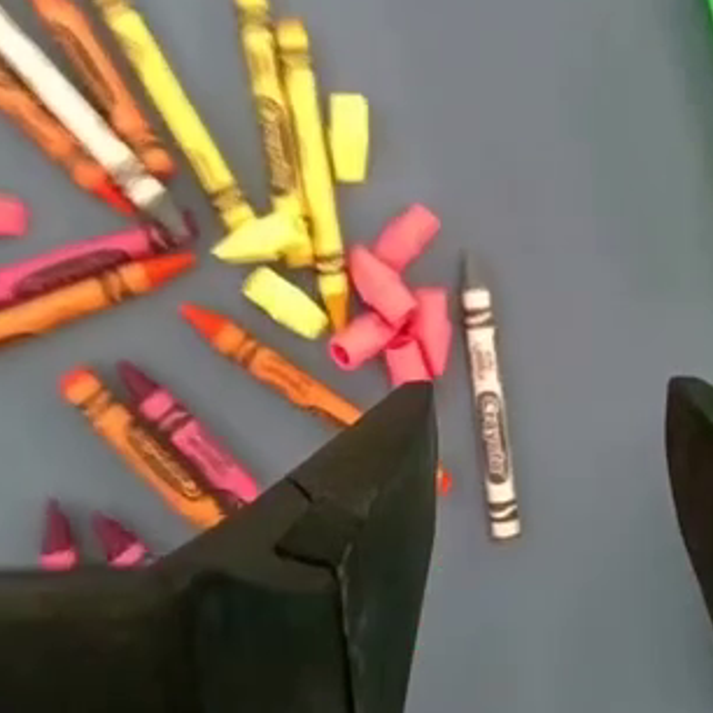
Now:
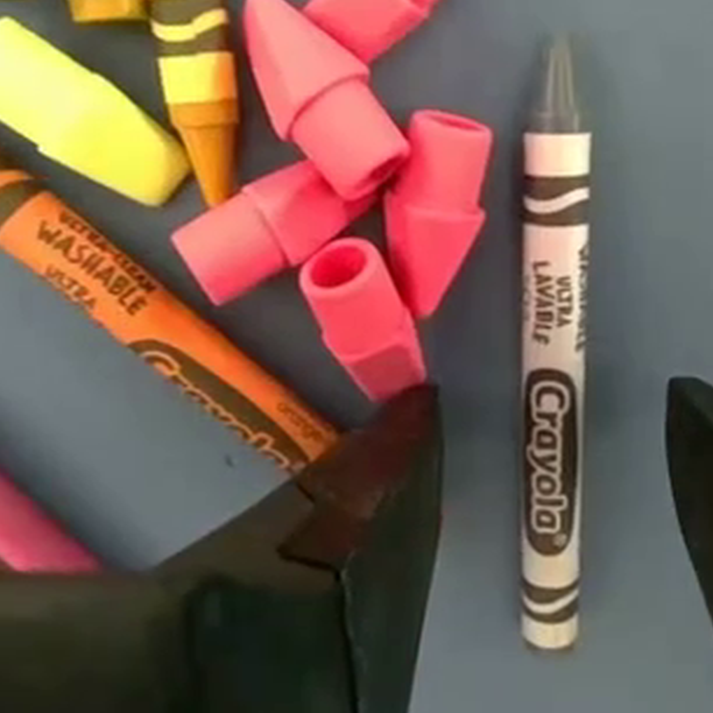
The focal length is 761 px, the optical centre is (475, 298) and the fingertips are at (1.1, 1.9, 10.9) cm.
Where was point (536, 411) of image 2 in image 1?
[484, 412]
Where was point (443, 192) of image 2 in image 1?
[434, 317]
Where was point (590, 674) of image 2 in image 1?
[531, 553]
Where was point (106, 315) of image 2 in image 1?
[294, 397]
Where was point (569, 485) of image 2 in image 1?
[504, 446]
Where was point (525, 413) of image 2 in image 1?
[478, 414]
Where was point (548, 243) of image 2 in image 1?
[478, 336]
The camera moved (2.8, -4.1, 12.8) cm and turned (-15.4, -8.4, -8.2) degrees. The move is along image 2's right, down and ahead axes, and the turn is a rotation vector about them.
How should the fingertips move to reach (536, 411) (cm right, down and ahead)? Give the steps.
Match in image 1: (484, 412)
Lens distortion: small
Without the rotation = (484, 412) rotated by (15.4, 8.4, 8.2) degrees = (595, 215)
Parallax in y = 215 − 411 = -196 px
Pixels from centre = 215 − 298 = -83 px
Depth = (focal length × move down − pixels from centre × move ahead) ÷ parallax = (761 × (-4.1) − (-83) × 12.8) ÷ (-196) = (-3120.1 − (-1062.4)) ÷ (-196) = -2057.7 ÷ (-196) = 10.5 cm
Right of the camera = (x − centre x) × depth ÷ focal length = (536 − 475) × 10.5 ÷ 761 = 0.8 cm
Down from the camera = (y − centre y) × depth ÷ focal length = (411 − 298) × 10.5 ÷ 761 = 1.6 cm
From the fingertips = (right, down, depth) − fingertips = (0.8, 1.6, 10.5) − (1.1, 1.9, 10.9) = (-0.3, -0.3, -0.4) cm
Between the fingers? yes
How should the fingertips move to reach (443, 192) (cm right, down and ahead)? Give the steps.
Match in image 1: (434, 317)
Lens distortion: small
Without the rotation = (434, 317) rotated by (15.4, 8.4, 8.2) degrees = (559, 111)
Parallax in x = 559 − 443 = 116 px
Pixels from centre = 559 − 475 = 84 px
Depth = (focal length × move right − pixels from centre × move ahead) ÷ parallax = (761 × 2.8 − 84 × 12.8) ÷ 116 = (2130.8 − 1075.2) ÷ 116 = 1055.6 ÷ 116 = 9.1 cm
Right of the camera = (x − centre x) × depth ÷ focal length = (443 − 475) × 9.1 ÷ 761 = -0.4 cm
Down from the camera = (y − centre y) × depth ÷ focal length = (192 − 298) × 9.1 ÷ 761 = -1.3 cm
From the fingertips = (right, down, depth) − fingertips = (-0.4, -1.3, 9.1) − (1.1, 1.9, 10.9) = (-1.5, -3.2, -1.8) cm
Between the fingers? no
